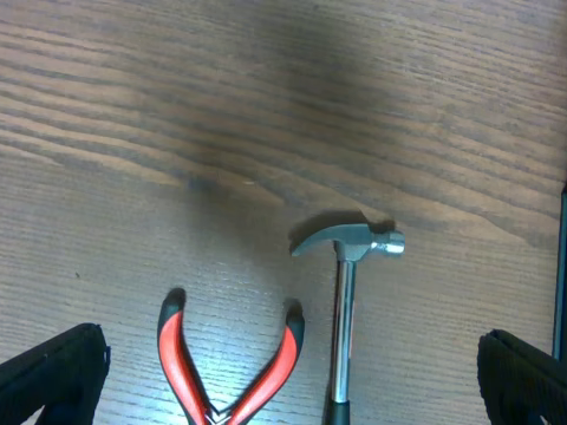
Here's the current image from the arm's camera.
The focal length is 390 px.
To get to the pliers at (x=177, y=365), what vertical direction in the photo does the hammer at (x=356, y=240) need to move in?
Down.
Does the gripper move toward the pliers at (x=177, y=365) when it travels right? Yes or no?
No.
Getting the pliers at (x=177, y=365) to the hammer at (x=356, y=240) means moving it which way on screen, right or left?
Right.
